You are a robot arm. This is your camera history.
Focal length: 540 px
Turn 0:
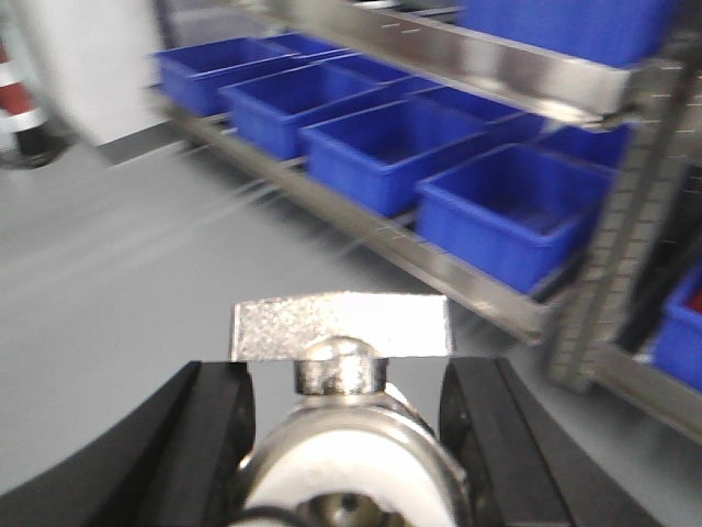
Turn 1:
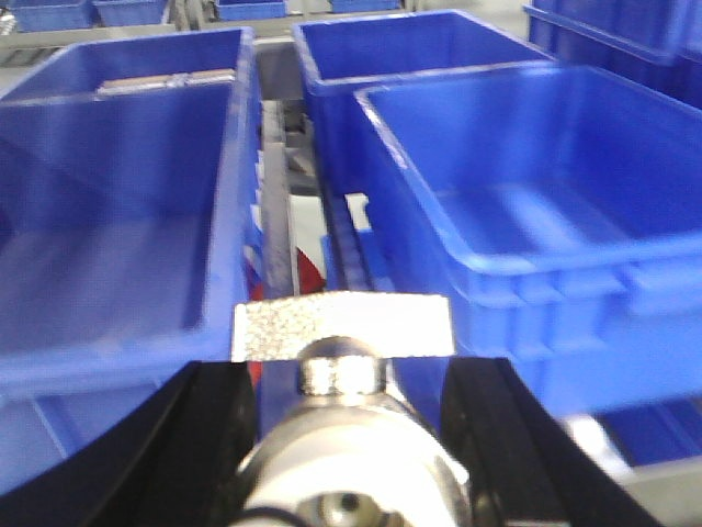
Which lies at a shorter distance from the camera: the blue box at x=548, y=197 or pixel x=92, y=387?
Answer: pixel x=92, y=387
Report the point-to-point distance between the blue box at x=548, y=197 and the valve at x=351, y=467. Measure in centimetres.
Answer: 69cm
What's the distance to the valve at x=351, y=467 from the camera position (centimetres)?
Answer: 9cm
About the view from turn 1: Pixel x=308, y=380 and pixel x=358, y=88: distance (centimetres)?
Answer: 59cm
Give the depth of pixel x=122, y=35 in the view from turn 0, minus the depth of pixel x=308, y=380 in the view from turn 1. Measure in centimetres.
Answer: 208cm
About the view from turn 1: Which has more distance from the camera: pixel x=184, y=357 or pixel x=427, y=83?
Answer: pixel x=427, y=83
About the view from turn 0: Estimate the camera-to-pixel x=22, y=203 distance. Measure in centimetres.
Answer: 217cm
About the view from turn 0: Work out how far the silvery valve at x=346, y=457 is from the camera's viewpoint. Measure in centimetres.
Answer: 9cm
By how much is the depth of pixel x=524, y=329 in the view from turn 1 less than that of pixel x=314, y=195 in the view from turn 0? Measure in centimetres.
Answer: 127cm
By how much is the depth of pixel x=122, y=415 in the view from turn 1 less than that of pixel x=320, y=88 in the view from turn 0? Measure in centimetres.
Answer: 181cm
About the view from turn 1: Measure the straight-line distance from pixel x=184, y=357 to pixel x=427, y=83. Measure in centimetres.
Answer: 52cm
